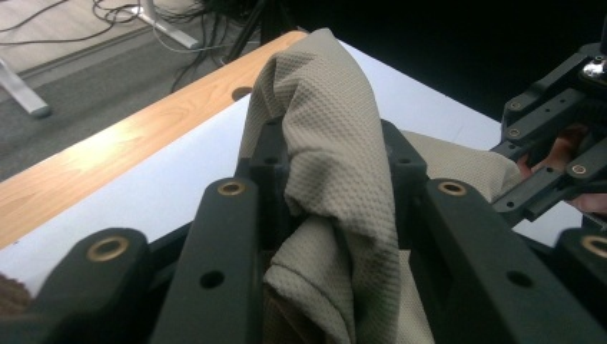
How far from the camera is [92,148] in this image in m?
0.410

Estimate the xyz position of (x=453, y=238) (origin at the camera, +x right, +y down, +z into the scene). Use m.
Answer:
(0.030, 0.013, 0.063)

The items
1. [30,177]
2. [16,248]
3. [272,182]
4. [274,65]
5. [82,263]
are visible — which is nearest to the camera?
[82,263]

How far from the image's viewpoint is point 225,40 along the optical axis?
1843 mm

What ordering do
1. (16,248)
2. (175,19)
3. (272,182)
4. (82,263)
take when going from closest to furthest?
(82,263) → (272,182) → (16,248) → (175,19)

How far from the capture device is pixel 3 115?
1.246m

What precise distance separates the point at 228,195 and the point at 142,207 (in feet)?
1.034

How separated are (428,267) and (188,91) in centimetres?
51.4

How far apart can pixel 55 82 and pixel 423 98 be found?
162.3cm

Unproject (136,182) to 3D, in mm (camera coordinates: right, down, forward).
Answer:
(-196, 12, 363)

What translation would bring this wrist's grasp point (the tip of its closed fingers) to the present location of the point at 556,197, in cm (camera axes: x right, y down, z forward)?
(11.9, 1.7, 4.3)

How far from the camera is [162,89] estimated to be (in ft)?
4.892

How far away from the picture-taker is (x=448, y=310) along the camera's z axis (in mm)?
64

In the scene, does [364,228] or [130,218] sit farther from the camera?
[130,218]

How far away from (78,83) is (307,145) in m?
1.744

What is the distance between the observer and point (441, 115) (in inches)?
20.97

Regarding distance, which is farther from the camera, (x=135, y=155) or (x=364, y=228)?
(x=135, y=155)

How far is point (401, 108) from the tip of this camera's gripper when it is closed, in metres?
0.460

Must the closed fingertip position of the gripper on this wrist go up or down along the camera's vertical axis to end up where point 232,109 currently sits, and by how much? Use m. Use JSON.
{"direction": "up", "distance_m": 0.089}

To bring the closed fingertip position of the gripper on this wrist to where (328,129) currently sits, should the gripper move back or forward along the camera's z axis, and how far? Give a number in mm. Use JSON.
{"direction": "back", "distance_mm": 21}

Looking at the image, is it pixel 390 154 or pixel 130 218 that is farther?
pixel 130 218

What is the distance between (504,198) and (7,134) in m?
1.633

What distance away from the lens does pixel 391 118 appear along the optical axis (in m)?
0.506

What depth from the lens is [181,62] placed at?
1.648 metres

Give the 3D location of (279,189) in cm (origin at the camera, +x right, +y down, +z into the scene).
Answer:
(-0.7, 0.5, 8.6)

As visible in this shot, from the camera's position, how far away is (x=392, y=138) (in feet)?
0.334
